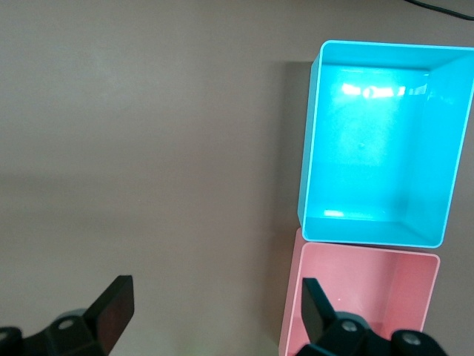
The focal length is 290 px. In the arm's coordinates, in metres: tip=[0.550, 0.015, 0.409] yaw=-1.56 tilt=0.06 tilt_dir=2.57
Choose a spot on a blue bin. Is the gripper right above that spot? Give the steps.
Blue bin: pixel (311, 148)
Spot straight below the gripper: (237, 175)
Gap right in the picture: about 0.122 m
Gap up in the picture: about 0.058 m
Picture right, in the arm's axes = (cos(yaw), sin(yaw)) = (cos(-1.56), sin(-1.56)) = (0.011, -1.000)
Picture up, in the arm's axes = (-sin(yaw), cos(yaw)) = (1.000, 0.011)
Move = gap right * picture right + gap up * picture up = 0.122 * (0.011, -1.000) + 0.058 * (1.000, 0.011) = (0.059, -0.121) m
Target = tip + move = (0.550, 0.015) + (0.059, -0.121) = (0.609, -0.106) m
Distance to move = sqrt(0.059^2 + (-0.121)^2) = 0.135 m
Lined up (within 0.02 m)? 0.135 >= 0.02, so no
